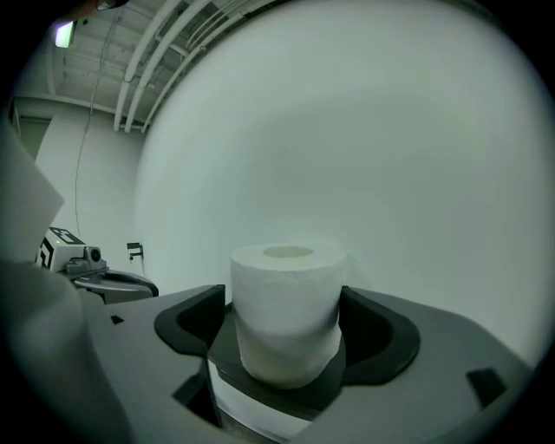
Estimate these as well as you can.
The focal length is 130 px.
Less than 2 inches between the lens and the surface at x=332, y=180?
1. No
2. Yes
1.
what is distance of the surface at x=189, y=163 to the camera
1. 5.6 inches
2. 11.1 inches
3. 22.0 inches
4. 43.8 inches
2.
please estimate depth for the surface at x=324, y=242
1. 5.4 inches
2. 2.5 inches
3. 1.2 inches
1.
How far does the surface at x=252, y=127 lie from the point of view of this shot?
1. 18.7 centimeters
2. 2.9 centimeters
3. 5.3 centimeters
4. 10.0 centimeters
1.
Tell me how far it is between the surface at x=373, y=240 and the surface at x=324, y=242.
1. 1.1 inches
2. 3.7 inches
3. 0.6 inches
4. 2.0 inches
4.
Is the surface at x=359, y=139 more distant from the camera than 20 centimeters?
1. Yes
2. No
2.
